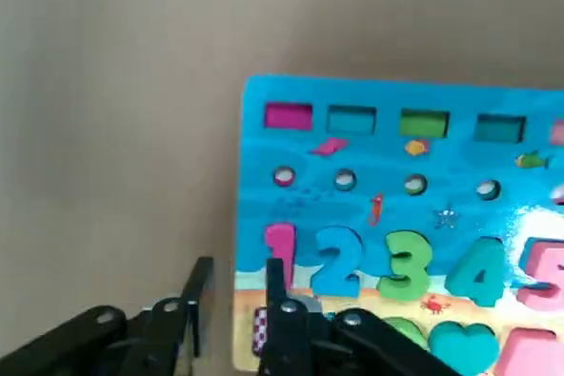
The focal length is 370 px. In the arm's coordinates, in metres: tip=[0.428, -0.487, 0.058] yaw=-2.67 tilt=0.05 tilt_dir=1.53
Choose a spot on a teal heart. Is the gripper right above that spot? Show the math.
Teal heart: pixel (470, 349)
Where the gripper would land: (249, 234)
Error right in the picture ~ 0.122 m
Error up in the picture ~ -0.064 m
Picture right, in the arm's axes = (cos(yaw), sin(yaw)) = (cos(-2.67), sin(-2.67)) = (-0.891, -0.454)
Picture up, in the arm's axes = (-sin(yaw), cos(yaw)) = (0.454, -0.891)
Move = error right * picture right + error up * picture up = 0.122 * (-0.891, -0.454) + (-0.064) * (0.454, -0.891) = (-0.138, 0.002) m
Target = tip + move = (0.428, -0.487) + (-0.138, 0.002) = (0.290, -0.485) m
Distance to move = sqrt((-0.138)**2 + 0.002**2) = 0.138 m
Lined up (within 0.02 m)? 0.138 >= 0.02, so no
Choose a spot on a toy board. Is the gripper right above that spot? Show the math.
Toy board: pixel (406, 200)
Where the gripper would land: (249, 234)
Error right in the picture ~ 0.083 m
Error up in the picture ~ 0.020 m
Picture right, in the arm's axes = (cos(yaw), sin(yaw)) = (cos(-2.67), sin(-2.67)) = (-0.891, -0.454)
Picture up, in the arm's axes = (-sin(yaw), cos(yaw)) = (0.454, -0.891)
Move = error right * picture right + error up * picture up = 0.083 * (-0.891, -0.454) + 0.020 * (0.454, -0.891) = (-0.065, -0.056) m
Target = tip + move = (0.428, -0.487) + (-0.065, -0.056) = (0.363, -0.543) m
Distance to move = sqrt((-0.065)**2 + (-0.056)**2) = 0.086 m
Lined up (within 0.02 m)? 0.086 >= 0.02, so no
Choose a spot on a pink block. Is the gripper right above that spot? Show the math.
Pink block: pixel (546, 261)
Where the gripper would land: (249, 234)
Error right in the picture ~ 0.156 m
Error up in the picture ~ -0.011 m
Picture right, in the arm's axes = (cos(yaw), sin(yaw)) = (cos(-2.67), sin(-2.67)) = (-0.891, -0.454)
Picture up, in the arm's axes = (-sin(yaw), cos(yaw)) = (0.454, -0.891)
Move = error right * picture right + error up * picture up = 0.156 * (-0.891, -0.454) + (-0.011) * (0.454, -0.891) = (-0.144, -0.061) m
Target = tip + move = (0.428, -0.487) + (-0.144, -0.061) = (0.284, -0.548) m
Distance to move = sqrt((-0.144)**2 + (-0.061)**2) = 0.156 m
Lined up (within 0.02 m)? 0.156 >= 0.02, so no
